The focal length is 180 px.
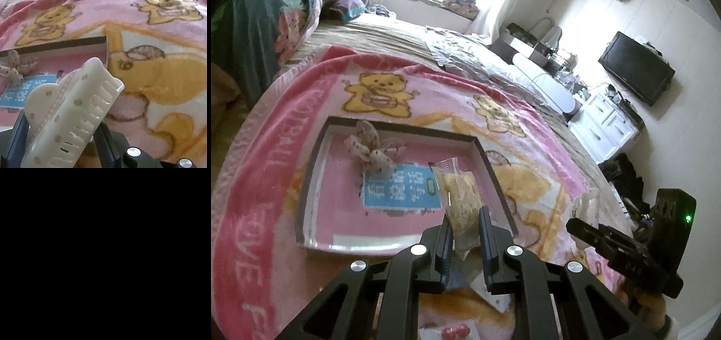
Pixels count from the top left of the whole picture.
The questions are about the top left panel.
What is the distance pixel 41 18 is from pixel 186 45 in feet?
1.508

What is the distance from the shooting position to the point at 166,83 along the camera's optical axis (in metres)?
0.297

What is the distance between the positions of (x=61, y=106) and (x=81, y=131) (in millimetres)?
17

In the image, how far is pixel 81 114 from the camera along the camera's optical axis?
93mm

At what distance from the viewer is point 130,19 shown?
0.452 m

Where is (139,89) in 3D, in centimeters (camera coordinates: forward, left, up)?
(30.0, -6.1, -0.9)

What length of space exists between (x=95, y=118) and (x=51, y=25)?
0.479 metres

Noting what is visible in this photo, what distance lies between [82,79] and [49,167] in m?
0.053

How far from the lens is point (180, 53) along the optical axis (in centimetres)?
33.8

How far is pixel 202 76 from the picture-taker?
0.946 ft

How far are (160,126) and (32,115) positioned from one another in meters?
0.197

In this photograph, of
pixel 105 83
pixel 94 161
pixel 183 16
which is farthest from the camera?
pixel 183 16

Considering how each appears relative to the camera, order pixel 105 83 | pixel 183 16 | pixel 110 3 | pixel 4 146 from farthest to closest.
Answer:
pixel 110 3 > pixel 183 16 > pixel 105 83 > pixel 4 146

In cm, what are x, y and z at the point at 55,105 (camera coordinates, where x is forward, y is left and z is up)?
(9.8, 2.6, -1.2)

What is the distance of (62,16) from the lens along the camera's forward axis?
21.14 inches

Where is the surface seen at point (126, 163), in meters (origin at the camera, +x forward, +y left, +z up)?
(0.080, -0.013, -0.037)

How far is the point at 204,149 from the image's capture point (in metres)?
0.208

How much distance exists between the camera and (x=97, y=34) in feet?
1.405

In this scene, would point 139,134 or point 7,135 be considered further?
point 139,134

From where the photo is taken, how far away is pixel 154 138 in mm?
236

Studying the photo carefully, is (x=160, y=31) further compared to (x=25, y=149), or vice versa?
(x=160, y=31)

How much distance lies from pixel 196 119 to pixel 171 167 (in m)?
0.192

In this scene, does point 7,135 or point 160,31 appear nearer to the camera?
point 7,135
